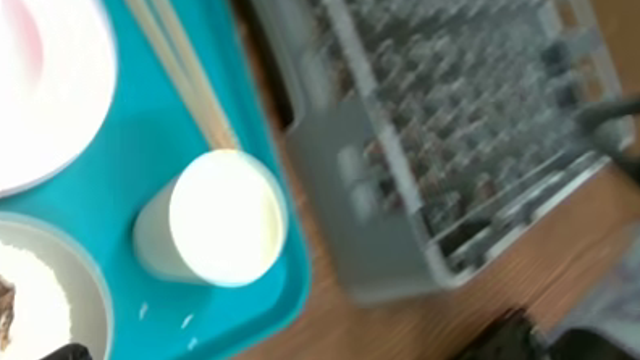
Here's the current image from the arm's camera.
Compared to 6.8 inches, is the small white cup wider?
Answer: no
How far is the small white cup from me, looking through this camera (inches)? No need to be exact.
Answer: I'd say 12 inches.
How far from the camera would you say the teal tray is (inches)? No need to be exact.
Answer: 13 inches from the camera.
